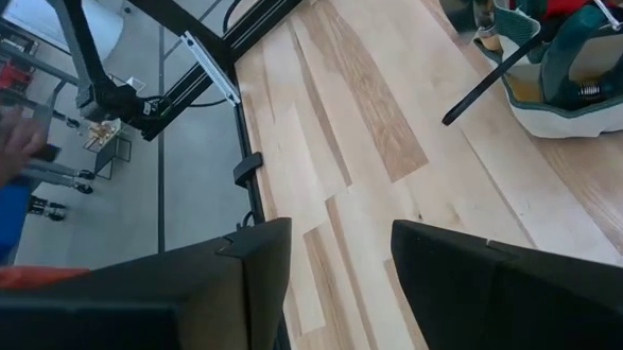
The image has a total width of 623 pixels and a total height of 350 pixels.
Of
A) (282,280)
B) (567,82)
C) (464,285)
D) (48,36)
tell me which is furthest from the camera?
(48,36)

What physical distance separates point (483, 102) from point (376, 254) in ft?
0.63

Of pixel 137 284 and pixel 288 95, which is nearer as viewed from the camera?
pixel 137 284

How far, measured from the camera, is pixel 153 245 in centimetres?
221.5

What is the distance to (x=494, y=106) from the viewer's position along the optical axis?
1.121ft

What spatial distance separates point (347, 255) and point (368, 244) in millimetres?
29

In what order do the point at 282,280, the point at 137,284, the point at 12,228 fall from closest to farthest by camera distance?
the point at 137,284
the point at 282,280
the point at 12,228

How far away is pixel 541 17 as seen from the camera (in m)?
0.21

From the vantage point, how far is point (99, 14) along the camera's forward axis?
3541mm

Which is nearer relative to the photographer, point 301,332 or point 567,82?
point 567,82

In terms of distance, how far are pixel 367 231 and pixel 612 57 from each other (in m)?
0.25

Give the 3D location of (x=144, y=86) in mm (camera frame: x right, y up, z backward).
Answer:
(-1482, 788, -3034)

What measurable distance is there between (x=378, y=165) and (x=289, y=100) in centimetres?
20.4

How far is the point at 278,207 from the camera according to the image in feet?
1.56

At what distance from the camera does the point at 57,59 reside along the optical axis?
3671mm

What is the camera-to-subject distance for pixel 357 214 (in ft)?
1.30

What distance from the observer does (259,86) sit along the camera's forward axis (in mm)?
596

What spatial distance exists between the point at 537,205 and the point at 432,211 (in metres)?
0.09

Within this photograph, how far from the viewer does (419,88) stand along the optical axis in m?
0.40

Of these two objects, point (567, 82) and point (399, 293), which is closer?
point (567, 82)

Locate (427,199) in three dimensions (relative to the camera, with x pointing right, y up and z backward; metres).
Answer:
(0.118, -0.026, -0.352)

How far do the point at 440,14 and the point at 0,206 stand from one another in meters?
3.42

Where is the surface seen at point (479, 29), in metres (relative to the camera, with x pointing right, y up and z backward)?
(0.115, 0.100, -0.235)
